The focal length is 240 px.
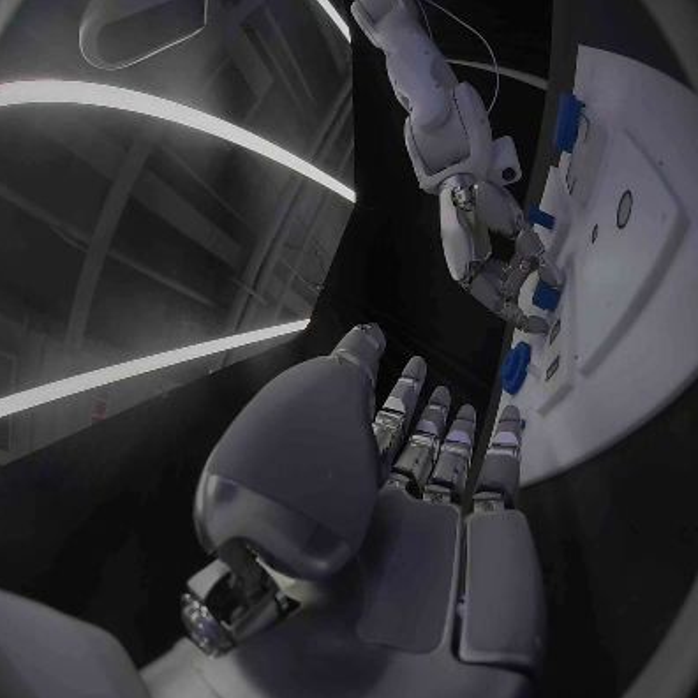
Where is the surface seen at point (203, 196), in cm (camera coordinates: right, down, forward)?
(-134.2, -113.5, 178.2)

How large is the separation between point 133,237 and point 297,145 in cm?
201.1

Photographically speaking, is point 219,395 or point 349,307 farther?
point 349,307

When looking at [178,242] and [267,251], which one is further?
[267,251]

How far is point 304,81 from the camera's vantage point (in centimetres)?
213.8

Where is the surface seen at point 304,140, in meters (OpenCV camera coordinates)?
(-0.536, -2.081, 2.491)

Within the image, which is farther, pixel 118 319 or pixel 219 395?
pixel 118 319

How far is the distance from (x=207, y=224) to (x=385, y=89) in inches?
71.32

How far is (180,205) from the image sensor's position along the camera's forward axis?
1.639 meters

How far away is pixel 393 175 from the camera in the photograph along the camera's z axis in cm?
142.4

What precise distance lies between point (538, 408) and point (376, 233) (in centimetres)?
157.3

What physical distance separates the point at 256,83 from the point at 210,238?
142.1 cm

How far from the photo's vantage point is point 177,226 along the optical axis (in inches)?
66.35

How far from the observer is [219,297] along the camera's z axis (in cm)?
229.5

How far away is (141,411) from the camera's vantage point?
707 mm

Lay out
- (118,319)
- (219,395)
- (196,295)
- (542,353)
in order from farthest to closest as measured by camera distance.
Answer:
(196,295)
(118,319)
(219,395)
(542,353)

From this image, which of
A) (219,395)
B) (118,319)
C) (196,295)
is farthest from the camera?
(196,295)

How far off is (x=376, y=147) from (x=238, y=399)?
150.9 cm

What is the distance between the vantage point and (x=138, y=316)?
5.381 ft

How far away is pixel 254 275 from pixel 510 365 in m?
2.533

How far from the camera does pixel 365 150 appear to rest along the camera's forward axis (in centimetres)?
145.2

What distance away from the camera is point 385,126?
1243 millimetres

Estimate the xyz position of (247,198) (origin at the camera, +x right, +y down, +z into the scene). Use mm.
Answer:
(-1049, -1263, 2155)
